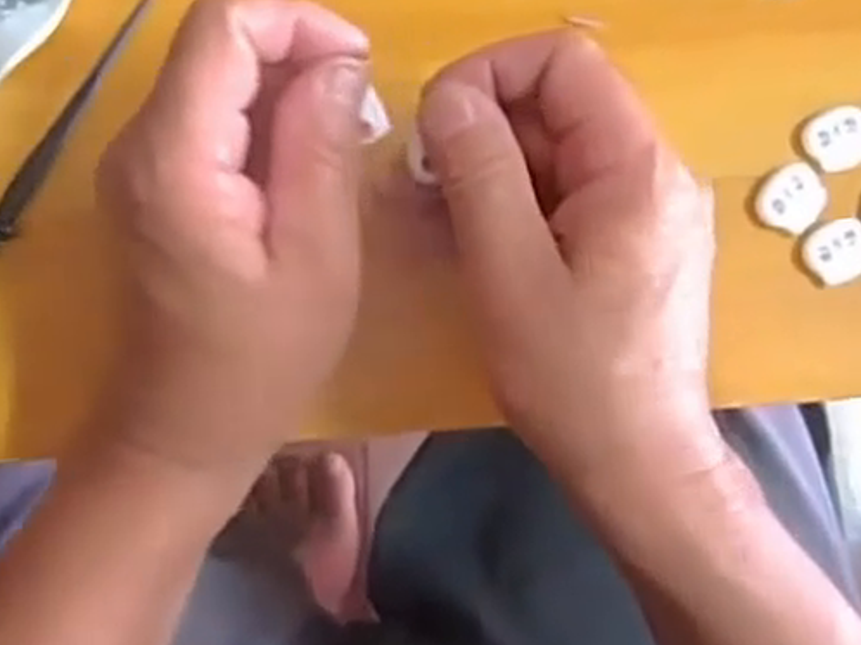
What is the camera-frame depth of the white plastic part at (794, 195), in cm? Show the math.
Edges: (792, 161), (791, 238)
Actual span across the line of sight ≈ 2.5 cm
Span in the image = √((792 - 791)² + (238 - 161)²) = 77 px
Focal length ≈ 1290 px
Depth = focal length × actual span / span in the image = 1290 × 2.5 / 77 = 41.9 cm
